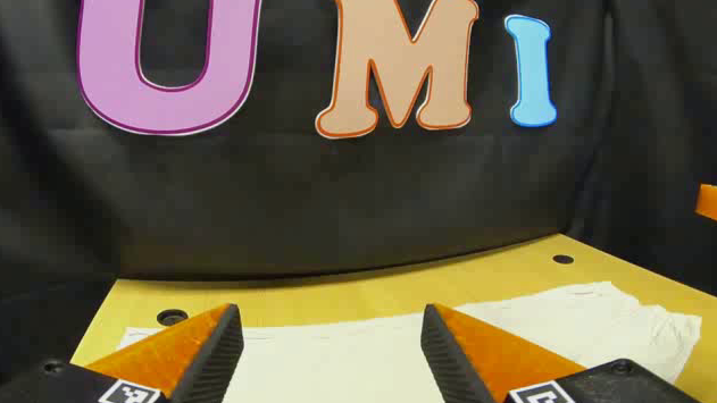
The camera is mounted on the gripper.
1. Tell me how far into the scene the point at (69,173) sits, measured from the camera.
41.7 centimeters
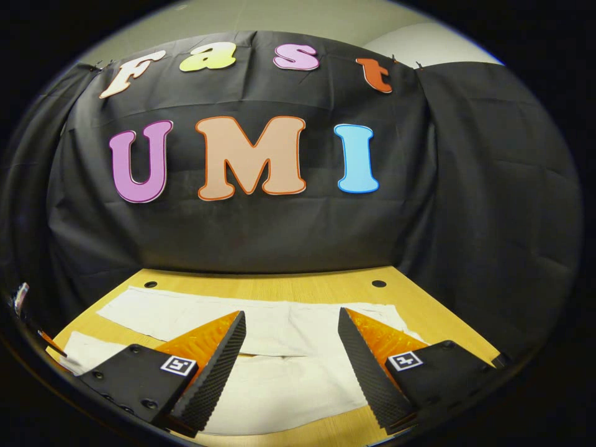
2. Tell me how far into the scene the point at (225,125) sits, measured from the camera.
53.6 centimeters
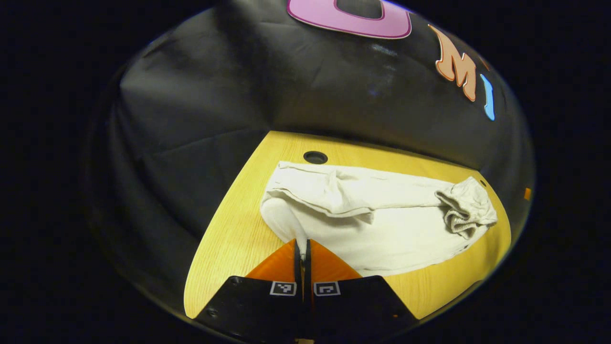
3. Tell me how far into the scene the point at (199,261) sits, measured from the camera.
12.2 centimeters
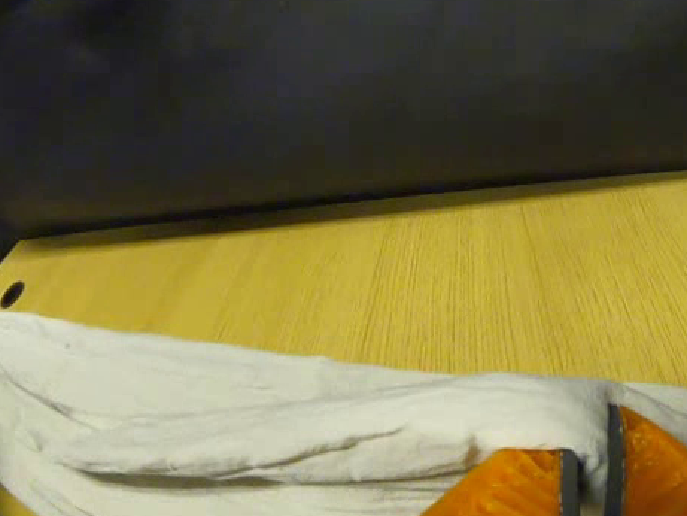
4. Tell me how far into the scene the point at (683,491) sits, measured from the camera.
7.3 centimeters
